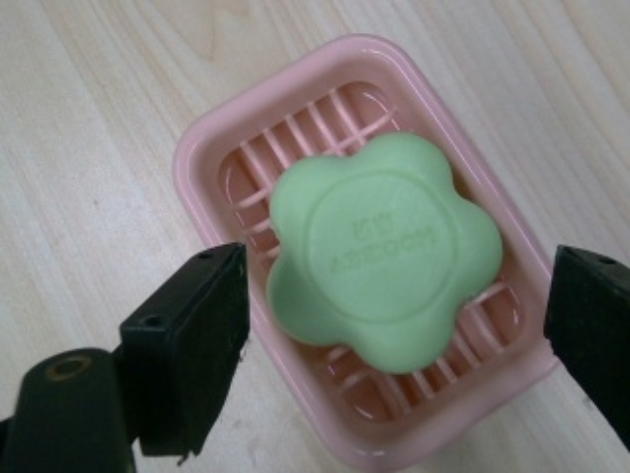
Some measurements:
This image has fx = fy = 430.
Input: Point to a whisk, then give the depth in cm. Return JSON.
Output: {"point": null, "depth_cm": null}
Input: What's the straight distance from the spot at pixel 371,343 over to the spot at pixel 410,164, in cm? Return JSON.
Output: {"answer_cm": 4.7}
Input: Find the distance between the green flower-shaped soap @ 386,249 and the camera. In cm, please. Return JSON.
Output: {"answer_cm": 10.8}
